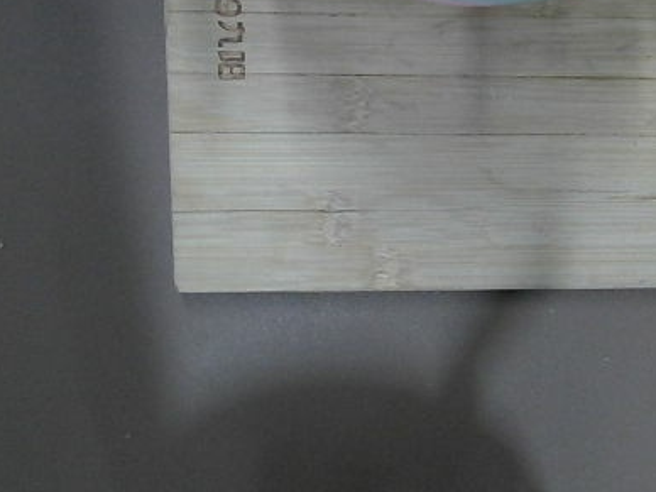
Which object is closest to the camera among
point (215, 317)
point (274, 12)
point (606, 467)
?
point (274, 12)

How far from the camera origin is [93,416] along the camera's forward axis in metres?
0.339

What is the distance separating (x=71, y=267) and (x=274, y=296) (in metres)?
0.083

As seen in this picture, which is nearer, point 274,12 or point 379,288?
point 274,12

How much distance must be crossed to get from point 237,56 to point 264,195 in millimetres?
54

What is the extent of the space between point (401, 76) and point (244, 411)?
0.157m

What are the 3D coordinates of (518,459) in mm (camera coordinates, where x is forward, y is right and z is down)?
(354, 85, 95)

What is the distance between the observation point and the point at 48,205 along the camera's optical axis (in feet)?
1.034

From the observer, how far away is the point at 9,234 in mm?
318

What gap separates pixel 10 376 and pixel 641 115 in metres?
0.277

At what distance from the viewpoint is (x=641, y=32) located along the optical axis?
0.293 meters

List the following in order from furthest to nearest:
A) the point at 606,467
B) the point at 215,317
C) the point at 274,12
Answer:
the point at 606,467 → the point at 215,317 → the point at 274,12

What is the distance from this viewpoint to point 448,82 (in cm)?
29.4

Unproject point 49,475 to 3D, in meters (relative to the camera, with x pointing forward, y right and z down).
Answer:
(0.345, -0.119, 0.098)

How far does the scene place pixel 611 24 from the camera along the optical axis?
0.955ft

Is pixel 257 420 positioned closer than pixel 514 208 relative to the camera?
No

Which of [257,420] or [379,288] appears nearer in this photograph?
[379,288]

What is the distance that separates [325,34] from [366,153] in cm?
4.7

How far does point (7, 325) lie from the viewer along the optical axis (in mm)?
327

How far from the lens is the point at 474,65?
293mm

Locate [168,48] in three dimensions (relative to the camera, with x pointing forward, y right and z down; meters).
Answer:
(0.286, -0.059, -0.073)

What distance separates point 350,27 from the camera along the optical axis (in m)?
0.287

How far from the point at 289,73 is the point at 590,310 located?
0.164 meters
